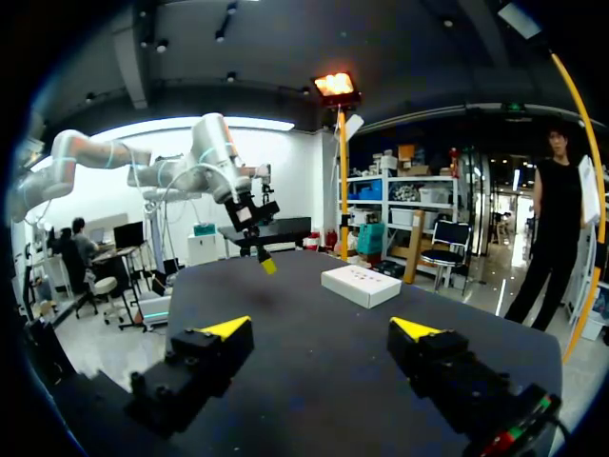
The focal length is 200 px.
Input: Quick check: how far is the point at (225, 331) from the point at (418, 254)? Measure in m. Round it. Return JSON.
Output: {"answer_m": 2.63}
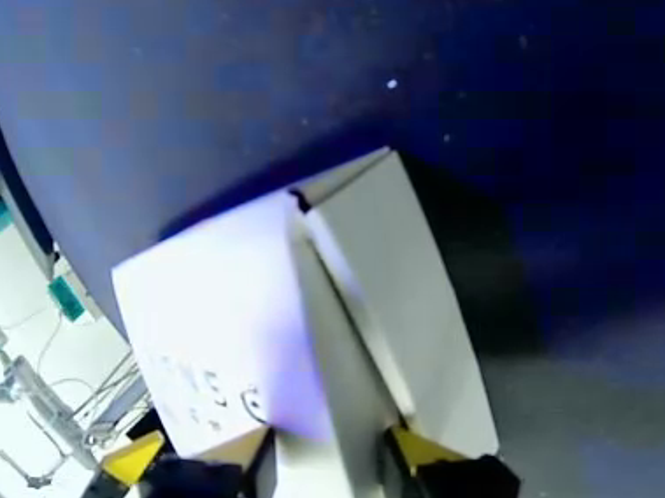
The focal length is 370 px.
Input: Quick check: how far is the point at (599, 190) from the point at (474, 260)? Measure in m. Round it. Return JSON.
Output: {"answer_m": 0.04}
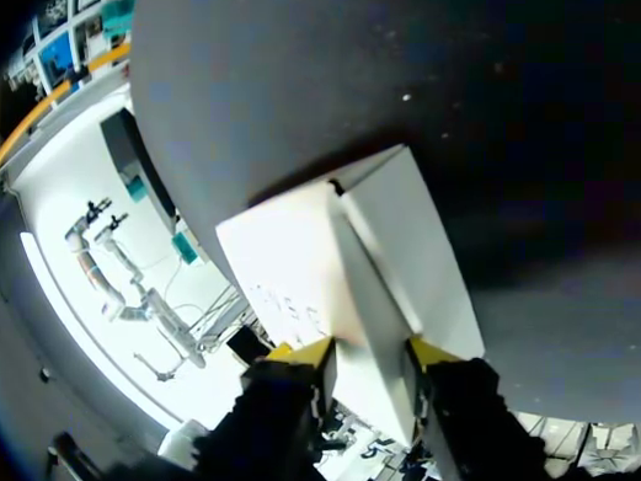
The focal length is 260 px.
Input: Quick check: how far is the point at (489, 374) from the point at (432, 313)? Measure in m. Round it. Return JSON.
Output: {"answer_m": 0.04}
